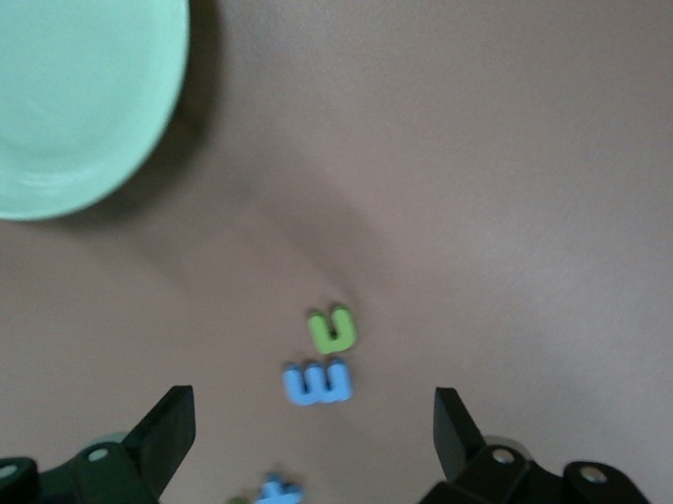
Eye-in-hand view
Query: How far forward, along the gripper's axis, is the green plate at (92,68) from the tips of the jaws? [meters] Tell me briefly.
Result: Something like 0.059 m.
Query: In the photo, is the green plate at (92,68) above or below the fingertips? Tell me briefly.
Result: In the photo, the green plate at (92,68) is above the fingertips.
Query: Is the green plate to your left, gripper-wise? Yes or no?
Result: Yes.
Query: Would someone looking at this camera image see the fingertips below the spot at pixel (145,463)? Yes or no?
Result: No.
